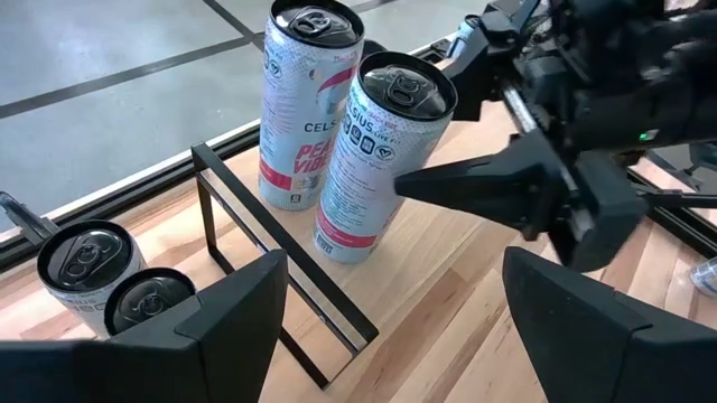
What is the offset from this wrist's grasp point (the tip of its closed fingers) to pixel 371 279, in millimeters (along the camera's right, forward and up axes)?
(-2, 180, -40)

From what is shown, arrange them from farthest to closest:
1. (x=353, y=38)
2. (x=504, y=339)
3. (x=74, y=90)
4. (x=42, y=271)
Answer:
(x=74, y=90) → (x=504, y=339) → (x=42, y=271) → (x=353, y=38)

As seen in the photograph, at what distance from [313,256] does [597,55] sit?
0.219 metres

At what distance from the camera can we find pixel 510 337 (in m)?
0.456

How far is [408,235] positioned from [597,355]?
25.6cm

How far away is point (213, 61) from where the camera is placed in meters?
1.888

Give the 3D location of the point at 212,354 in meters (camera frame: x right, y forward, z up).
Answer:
(-0.026, 0.063, -0.026)

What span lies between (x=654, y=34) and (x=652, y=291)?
0.571 m

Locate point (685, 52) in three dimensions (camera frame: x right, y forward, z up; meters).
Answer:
(0.161, 0.179, 0.076)

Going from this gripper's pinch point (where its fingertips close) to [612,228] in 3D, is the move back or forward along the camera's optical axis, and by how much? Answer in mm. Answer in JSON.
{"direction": "forward", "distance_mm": 38}

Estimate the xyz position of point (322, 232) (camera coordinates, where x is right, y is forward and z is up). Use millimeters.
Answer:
(-28, 268, -20)

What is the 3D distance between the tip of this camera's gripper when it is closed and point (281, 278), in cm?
3.4

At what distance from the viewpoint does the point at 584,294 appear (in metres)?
0.073

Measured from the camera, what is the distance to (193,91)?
1717mm

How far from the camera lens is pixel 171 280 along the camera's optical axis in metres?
0.243

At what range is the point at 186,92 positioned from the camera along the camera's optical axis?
66.97 inches

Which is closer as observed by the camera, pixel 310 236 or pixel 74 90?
pixel 310 236

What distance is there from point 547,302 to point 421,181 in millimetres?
112

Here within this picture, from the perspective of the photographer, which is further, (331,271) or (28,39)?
(28,39)

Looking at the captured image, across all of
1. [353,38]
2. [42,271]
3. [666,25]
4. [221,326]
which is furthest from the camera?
[42,271]

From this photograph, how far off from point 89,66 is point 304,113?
77.35 inches

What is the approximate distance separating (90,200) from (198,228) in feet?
0.392

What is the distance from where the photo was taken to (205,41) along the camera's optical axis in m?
1.960

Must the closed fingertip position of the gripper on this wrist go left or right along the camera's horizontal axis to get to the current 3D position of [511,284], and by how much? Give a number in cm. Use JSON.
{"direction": "right", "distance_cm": 3.1}

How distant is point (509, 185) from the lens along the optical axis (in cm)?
18.0

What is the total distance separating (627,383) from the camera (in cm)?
6.2

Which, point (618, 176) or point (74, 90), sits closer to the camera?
point (618, 176)
